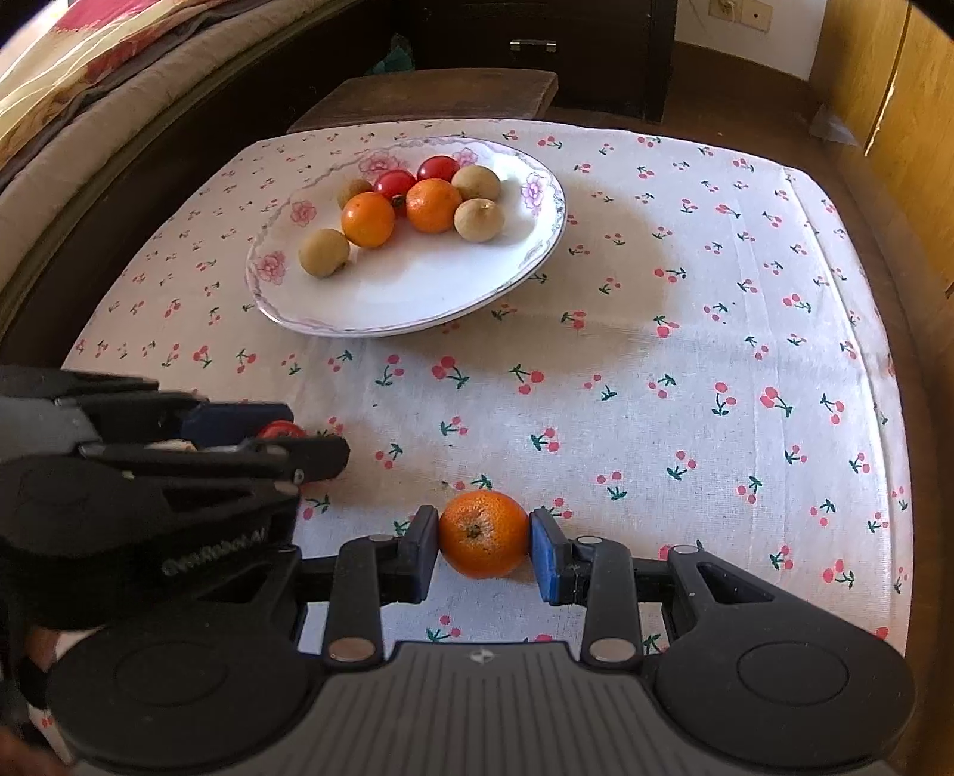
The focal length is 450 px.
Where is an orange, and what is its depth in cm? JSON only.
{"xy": [482, 529], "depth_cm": 13.7}
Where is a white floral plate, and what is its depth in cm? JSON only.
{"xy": [418, 281], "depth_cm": 23.8}
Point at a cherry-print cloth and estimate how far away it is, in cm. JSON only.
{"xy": [690, 378], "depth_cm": 19.7}
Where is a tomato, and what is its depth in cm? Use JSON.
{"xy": [442, 168], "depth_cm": 25.5}
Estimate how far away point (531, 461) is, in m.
0.189
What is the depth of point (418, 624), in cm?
16.2
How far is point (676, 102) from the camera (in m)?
0.809
